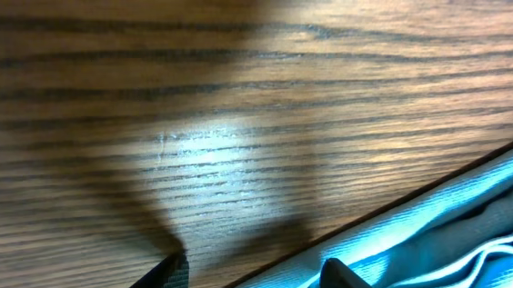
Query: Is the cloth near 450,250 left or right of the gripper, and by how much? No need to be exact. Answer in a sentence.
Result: The horizontal offset in the image from the tool tip to the cloth near 450,250 is 7 cm to the right.
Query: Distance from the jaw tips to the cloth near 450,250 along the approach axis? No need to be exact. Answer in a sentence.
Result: For the fingertips to be even with the cloth near 450,250, the arm must advance 1 cm.
